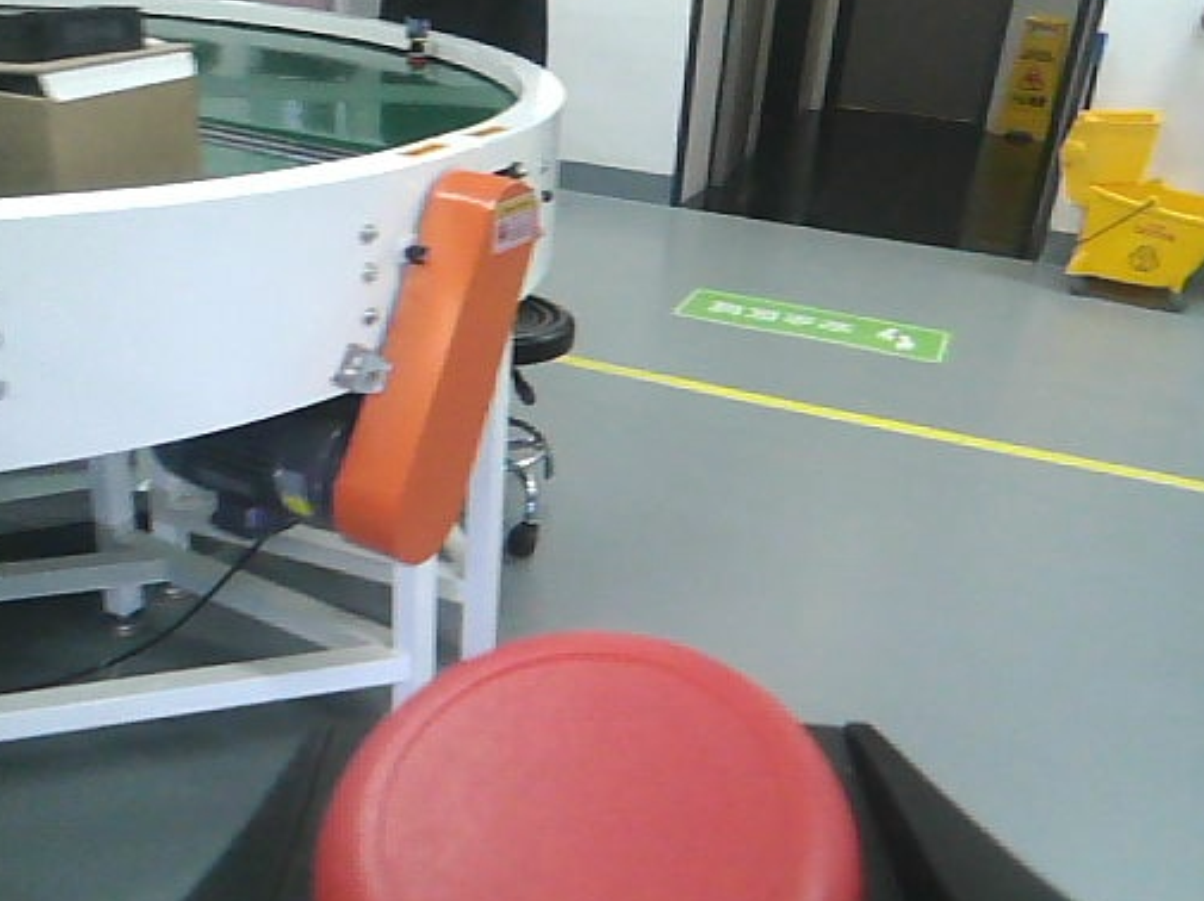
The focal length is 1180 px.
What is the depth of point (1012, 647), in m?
1.983
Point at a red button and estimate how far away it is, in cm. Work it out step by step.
Position in the image: (592, 895)
Opposite edges: (315, 868), (861, 868)
Span in the image = 861 - 315 = 546 px
True span ≈ 3.7 cm
Depth = focal length * true span / span in the image = 1180 * 3.7 / 546 = 8.0 cm
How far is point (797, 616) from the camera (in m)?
2.020
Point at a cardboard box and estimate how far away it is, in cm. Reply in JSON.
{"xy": [32, 108], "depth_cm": 103.5}
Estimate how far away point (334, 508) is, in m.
1.288
